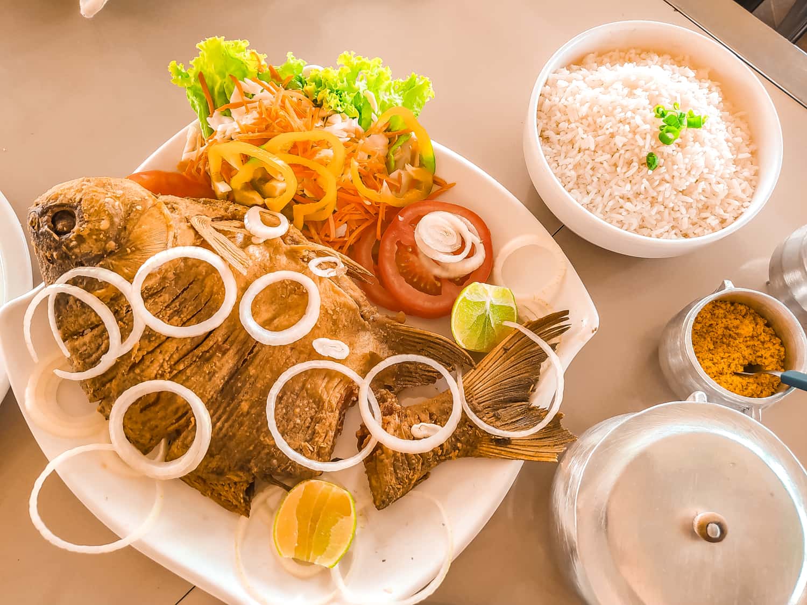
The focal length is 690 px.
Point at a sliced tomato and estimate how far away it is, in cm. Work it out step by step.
Location: (419, 272)
Opposite edges: (411, 314), (441, 201)
Apparent size = sqrt((441 - 411)^2 + (314 - 201)^2) = 117 px
Physical size: about 7.3 cm
Distance = focal length * physical size / apparent size = 690 * 7.3 / 117 = 43.1 cm
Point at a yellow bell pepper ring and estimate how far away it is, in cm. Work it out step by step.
Location: (249, 173)
Opposite edges: (207, 156), (295, 192)
Apparent size = sqrt((295 - 207)^2 + (192 - 156)^2) = 95 px
Physical size: about 5.6 cm
Distance = focal length * physical size / apparent size = 690 * 5.6 / 95 = 40.7 cm
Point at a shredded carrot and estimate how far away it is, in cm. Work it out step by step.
Location: (306, 119)
Opposite edges: (200, 82), (394, 215)
Apparent size = sqrt((394 - 200)^2 + (215 - 82)^2) = 235 px
Physical size: about 14.8 cm
Distance = focal length * physical size / apparent size = 690 * 14.8 / 235 = 43.5 cm
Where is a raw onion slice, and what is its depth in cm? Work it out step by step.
Location: (88, 548)
Opposite edges: (32, 490), (149, 528)
Apparent size = sqrt((149 - 32)^2 + (528 - 490)^2) = 123 px
Physical size: about 6.7 cm
Distance = focal length * physical size / apparent size = 690 * 6.7 / 123 = 37.6 cm
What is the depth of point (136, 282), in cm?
36.9
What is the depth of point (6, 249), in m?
0.434
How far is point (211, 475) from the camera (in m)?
0.380
